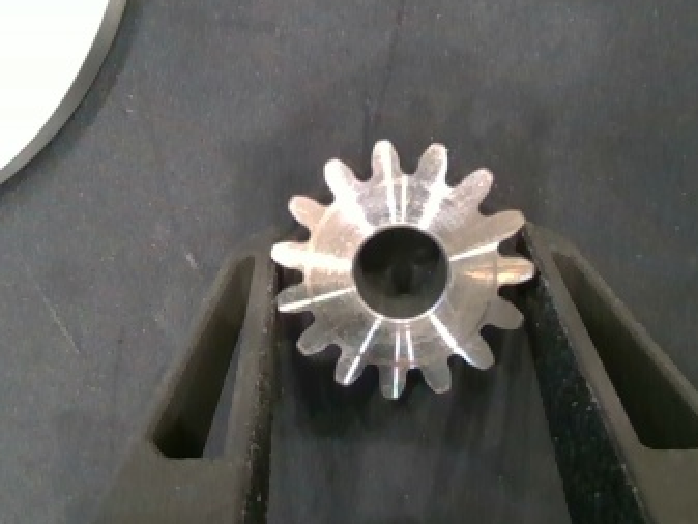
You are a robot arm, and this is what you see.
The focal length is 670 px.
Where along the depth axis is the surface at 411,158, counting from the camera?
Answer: 12.8 cm.
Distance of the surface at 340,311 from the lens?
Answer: 11.1 cm.
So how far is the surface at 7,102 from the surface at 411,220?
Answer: 8.0 cm.
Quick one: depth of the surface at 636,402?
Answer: 9.0 cm.
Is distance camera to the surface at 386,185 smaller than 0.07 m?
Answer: Nope.
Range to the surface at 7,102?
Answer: 12.7 cm.
